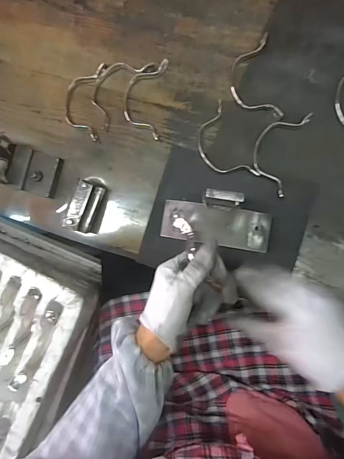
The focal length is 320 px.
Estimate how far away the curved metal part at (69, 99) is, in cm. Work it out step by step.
Opposite edges: (102, 63), (92, 141)
Real size ≈ 12.1 cm
Size in the image = √((102 − 92)² + (141 − 63)²) = 79 px
Distance from the camera = focal length × real size ÷ size in the image = 320 × 12.1 ÷ 79 = 49.0 cm
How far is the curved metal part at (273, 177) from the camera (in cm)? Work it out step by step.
Opposite edges: (310, 113), (280, 198)
Real size ≈ 12.4 cm
Size in the image = √((310 − 280)² + (198 − 113)²) = 90 px
Distance from the camera = focal length × real size ÷ size in the image = 320 × 12.4 ÷ 90 = 44.1 cm
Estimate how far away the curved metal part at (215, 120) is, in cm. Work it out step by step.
Opposite edges: (219, 99), (259, 176)
Real size ≈ 12.3 cm
Size in the image = √((259 − 219)² + (176 − 99)²) = 87 px
Distance from the camera = focal length × real size ÷ size in the image = 320 × 12.3 ÷ 87 = 45.2 cm
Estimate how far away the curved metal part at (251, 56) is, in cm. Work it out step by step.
Opposite edges: (264, 33), (281, 119)
Real size ≈ 12.4 cm
Size in the image = √((281 − 264)² + (119 − 33)²) = 88 px
Distance from the camera = focal length × real size ÷ size in the image = 320 × 12.4 ÷ 88 = 45.1 cm
